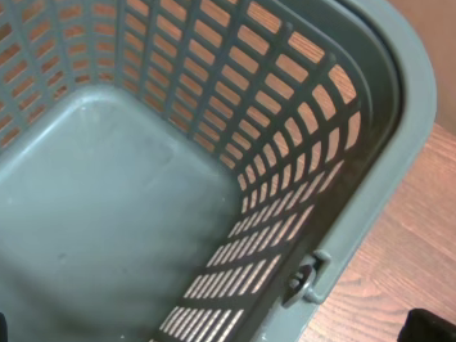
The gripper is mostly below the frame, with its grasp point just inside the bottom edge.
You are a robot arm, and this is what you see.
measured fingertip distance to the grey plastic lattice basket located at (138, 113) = 40.6 cm.
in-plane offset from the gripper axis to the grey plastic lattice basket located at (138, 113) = Left 6.9 cm, then down 7.1 cm.
